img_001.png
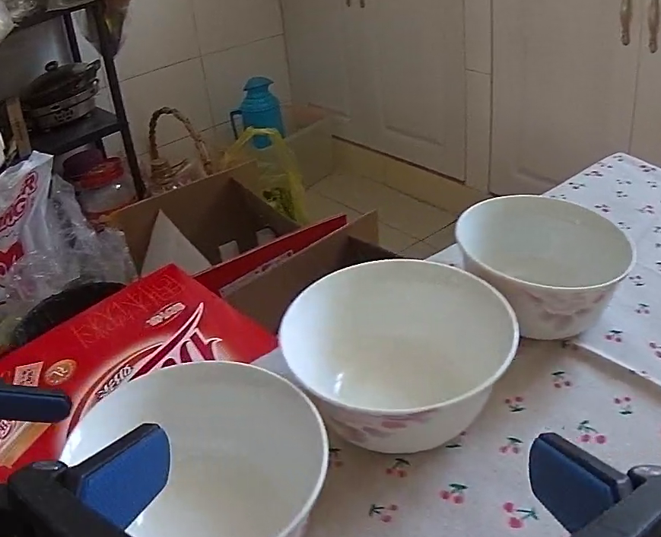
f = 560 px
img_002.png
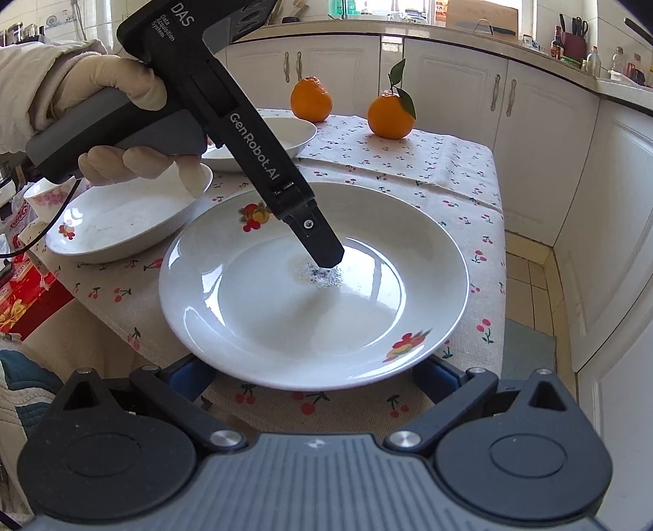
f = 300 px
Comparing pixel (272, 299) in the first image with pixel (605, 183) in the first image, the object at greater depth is pixel (272, 299) in the first image.
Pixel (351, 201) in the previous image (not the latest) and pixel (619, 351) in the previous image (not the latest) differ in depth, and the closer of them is pixel (619, 351) in the previous image (not the latest).
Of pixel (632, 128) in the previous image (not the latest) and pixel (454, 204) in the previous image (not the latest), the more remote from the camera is pixel (454, 204) in the previous image (not the latest).
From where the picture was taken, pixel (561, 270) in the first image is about 36 cm away.
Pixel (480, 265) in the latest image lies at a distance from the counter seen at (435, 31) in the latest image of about 101 cm.
